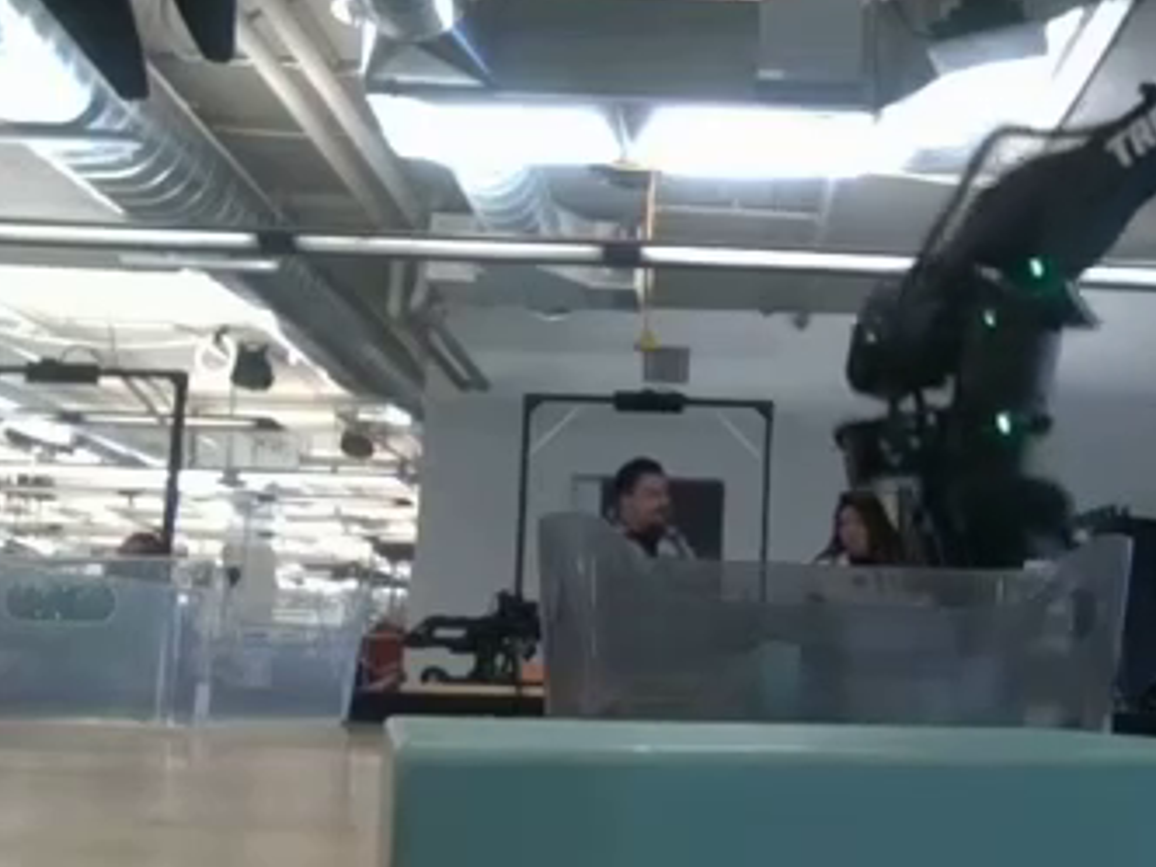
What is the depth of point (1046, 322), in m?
0.659
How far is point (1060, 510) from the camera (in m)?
0.589
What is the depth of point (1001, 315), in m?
0.658
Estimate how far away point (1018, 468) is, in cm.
65.9
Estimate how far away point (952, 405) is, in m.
0.662
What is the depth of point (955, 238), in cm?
66.3
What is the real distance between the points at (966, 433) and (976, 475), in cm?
7.7
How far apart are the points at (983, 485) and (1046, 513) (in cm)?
3.6
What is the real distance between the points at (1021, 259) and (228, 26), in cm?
42.1
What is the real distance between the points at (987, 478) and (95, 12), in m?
0.430
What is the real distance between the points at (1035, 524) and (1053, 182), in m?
0.200
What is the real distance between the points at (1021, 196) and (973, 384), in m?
0.109
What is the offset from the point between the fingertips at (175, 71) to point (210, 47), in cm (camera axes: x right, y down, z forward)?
1.9, -0.2, -1.5
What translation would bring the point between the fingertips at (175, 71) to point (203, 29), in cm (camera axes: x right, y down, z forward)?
1.9, -0.7, -1.8
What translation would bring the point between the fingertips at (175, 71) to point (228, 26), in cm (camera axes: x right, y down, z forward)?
2.3, -1.2, -0.9
